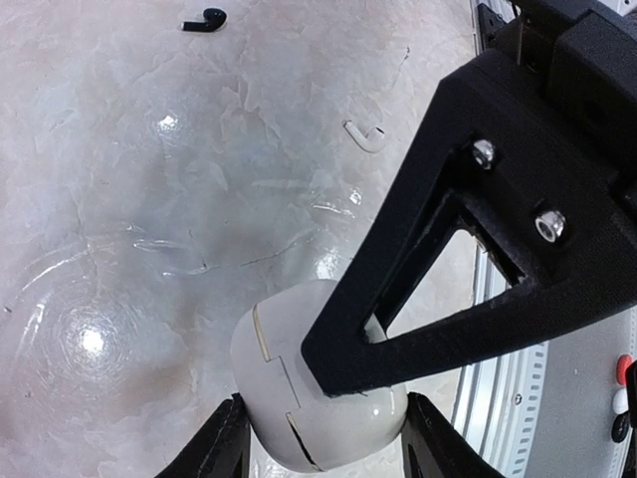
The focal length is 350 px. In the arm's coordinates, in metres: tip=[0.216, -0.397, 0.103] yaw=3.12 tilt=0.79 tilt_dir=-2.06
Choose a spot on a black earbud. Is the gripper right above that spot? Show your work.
Black earbud: pixel (215, 17)
Where the gripper would land: (323, 413)
Gap right in the picture: about -0.039 m
Gap up in the picture: about 0.226 m
Picture right, in the arm's axes = (cos(yaw), sin(yaw)) = (cos(3.12), sin(3.12)) = (-1.000, 0.022)
Picture up, in the arm's axes = (-sin(yaw), cos(yaw)) = (-0.022, -1.000)
Move = gap right * picture right + gap up * picture up = -0.039 * (-1.000, 0.022) + 0.226 * (-0.022, -1.000) = (0.034, -0.227) m
New position = tip + move = (0.216, -0.397) + (0.034, -0.227) = (0.250, -0.624) m
Length of the move = sqrt(0.034^2 + (-0.227)^2) = 0.230 m
Lined up (within 0.02 m)? 0.230 >= 0.02, so no
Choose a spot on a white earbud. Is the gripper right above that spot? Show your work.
White earbud: pixel (372, 141)
Where the gripper would land: (323, 413)
Gap right in the picture: about 0.085 m
Gap up in the picture: about 0.152 m
Picture right, in the arm's axes = (cos(yaw), sin(yaw)) = (cos(3.12), sin(3.12)) = (-1.000, 0.022)
Picture up, in the arm's axes = (-sin(yaw), cos(yaw)) = (-0.022, -1.000)
Move = gap right * picture right + gap up * picture up = 0.085 * (-1.000, 0.022) + 0.152 * (-0.022, -1.000) = (-0.088, -0.150) m
New position = tip + move = (0.216, -0.397) + (-0.088, -0.150) = (0.128, -0.547) m
Length of the move = sqrt((-0.088)^2 + (-0.150)^2) = 0.174 m
Lined up (within 0.02 m)? 0.174 >= 0.02, so no
